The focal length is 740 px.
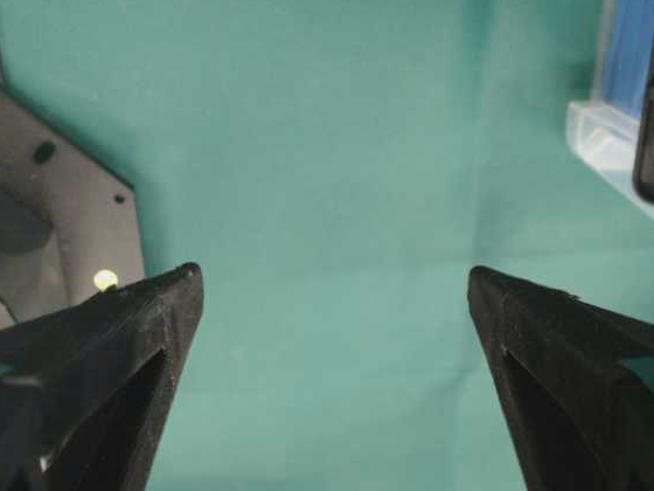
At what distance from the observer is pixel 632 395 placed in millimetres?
92

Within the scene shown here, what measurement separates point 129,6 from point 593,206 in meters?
0.277

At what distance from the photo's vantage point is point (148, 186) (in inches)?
15.37

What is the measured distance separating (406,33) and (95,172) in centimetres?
17.0

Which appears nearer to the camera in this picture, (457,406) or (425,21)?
(425,21)

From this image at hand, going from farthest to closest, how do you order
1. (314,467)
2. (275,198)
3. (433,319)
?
(314,467), (433,319), (275,198)

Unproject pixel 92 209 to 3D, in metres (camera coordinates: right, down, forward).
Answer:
(-0.117, -0.018, 0.373)

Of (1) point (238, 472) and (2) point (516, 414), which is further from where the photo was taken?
(1) point (238, 472)

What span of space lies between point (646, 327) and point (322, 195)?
0.979ft

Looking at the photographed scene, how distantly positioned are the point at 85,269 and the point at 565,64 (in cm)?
27.4

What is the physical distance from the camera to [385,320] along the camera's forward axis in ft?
1.463

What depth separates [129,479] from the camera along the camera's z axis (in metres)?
0.127

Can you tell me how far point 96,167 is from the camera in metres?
0.363

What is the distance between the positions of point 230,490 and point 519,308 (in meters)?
0.398

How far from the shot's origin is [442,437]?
49.1 cm

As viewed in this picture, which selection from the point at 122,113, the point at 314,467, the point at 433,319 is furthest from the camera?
the point at 314,467

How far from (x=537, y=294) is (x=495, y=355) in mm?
19

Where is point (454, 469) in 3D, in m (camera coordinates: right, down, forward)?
(0.087, 0.152, 0.505)

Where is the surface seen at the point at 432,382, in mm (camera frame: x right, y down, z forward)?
(67, 87, 471)

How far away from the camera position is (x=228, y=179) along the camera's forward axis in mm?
395

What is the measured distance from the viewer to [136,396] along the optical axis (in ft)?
0.454

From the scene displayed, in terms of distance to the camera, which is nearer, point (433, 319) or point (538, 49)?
point (538, 49)

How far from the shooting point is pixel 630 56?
37.1 cm
